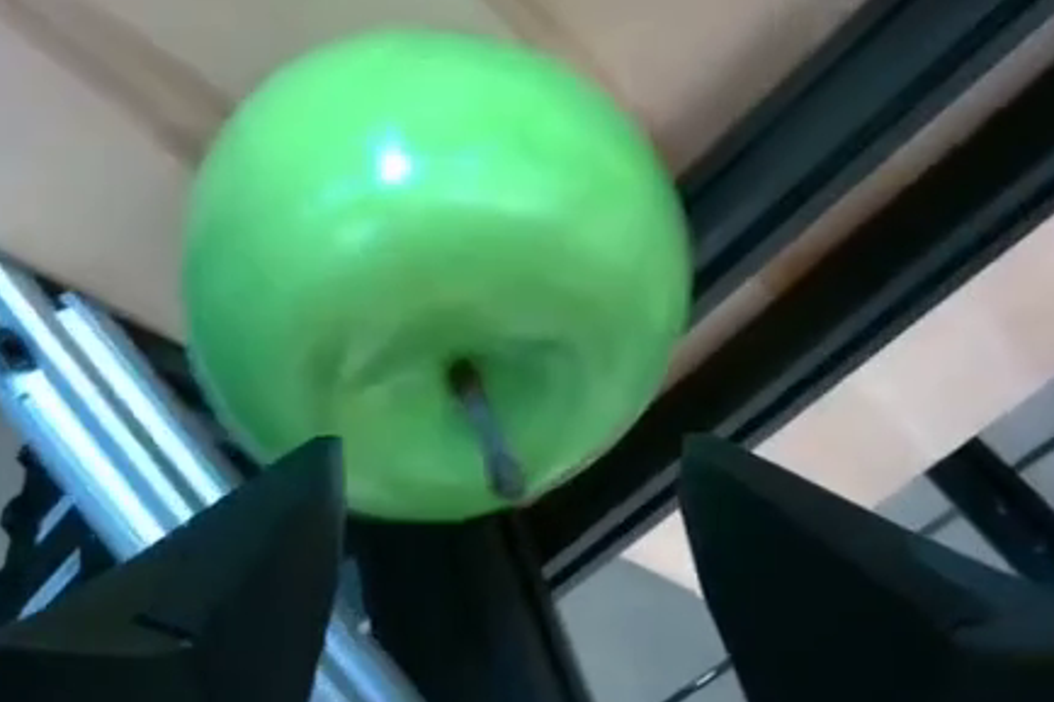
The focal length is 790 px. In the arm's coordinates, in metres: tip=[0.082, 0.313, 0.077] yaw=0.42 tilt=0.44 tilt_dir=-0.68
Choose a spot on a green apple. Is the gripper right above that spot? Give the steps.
Green apple: at (426, 256)
Spot straight below the gripper: (493, 351)
Offset right in the image ≈ -0.010 m
Offset up in the image ≈ 0.019 m
Image right, in the arm's axes = (cos(yaw), sin(yaw)) = (cos(0.42), sin(0.42)) = (0.913, 0.408)
Image up, in the arm's axes = (-sin(yaw), cos(yaw)) = (-0.408, 0.913)
Move = offset right × image right + offset up × image up = -0.010 × (0.913, 0.408) + 0.019 × (-0.408, 0.913) = (-0.017, 0.013) m
New position = tip + move = (0.082, 0.313) + (-0.017, 0.013) = (0.065, 0.326) m
Distance to move = √((-0.017)² + 0.013²) = 0.021 m
Lined up (within 0.02 m)? 0.021 ≥ 0.02, so no
